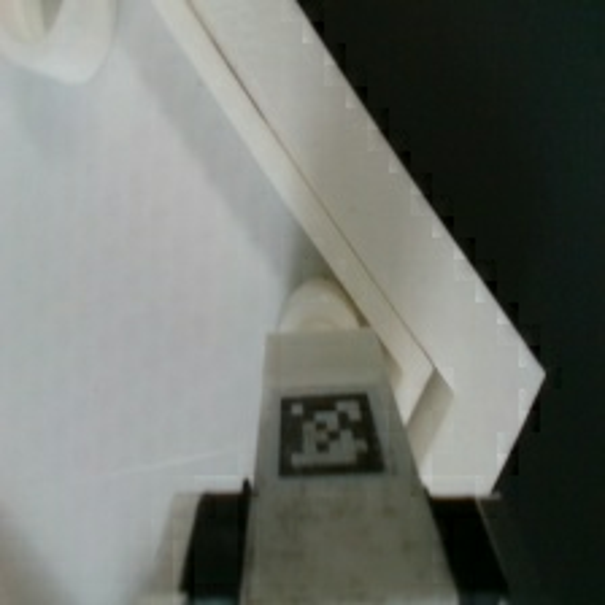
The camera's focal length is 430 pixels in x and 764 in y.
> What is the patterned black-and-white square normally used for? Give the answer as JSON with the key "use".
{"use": "letting a camera identify and locate the thing it is attached to"}
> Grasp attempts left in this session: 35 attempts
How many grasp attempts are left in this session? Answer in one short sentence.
There are 35 attempts left.
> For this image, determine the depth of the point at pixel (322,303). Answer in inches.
about 5.6 inches
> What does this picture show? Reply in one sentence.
A pale gripper finger reaches toward a rounded whitish piece beside the corner of a white frame, with a light surface on the left and a dark area on the right.
